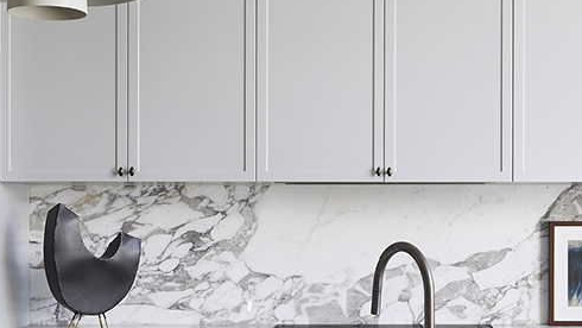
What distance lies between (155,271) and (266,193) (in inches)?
23.6

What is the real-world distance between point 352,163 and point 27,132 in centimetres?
129

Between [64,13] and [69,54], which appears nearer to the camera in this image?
[64,13]

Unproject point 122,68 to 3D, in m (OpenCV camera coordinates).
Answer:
(-0.66, -0.37, 3.68)

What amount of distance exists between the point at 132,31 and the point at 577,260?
209cm

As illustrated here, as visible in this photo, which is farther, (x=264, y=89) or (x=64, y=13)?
(x=264, y=89)

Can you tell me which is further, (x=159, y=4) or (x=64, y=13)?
(x=159, y=4)

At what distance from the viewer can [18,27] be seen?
3.75 metres

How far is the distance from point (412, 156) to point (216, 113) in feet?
2.61

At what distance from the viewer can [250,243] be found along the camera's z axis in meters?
3.99

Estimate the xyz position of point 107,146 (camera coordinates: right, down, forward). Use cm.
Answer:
(-72, -6, 368)

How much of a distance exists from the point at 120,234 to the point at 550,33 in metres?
1.91

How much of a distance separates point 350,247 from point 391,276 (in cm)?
22

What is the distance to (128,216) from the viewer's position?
4049mm

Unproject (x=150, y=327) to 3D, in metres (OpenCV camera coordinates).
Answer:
(-0.60, 0.71, 3.92)

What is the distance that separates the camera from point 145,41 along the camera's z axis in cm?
368

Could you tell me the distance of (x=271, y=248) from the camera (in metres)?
3.98

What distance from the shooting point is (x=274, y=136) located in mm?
3609

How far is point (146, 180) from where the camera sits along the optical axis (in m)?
3.66

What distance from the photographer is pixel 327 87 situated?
360 centimetres

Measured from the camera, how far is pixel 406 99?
3.57 meters
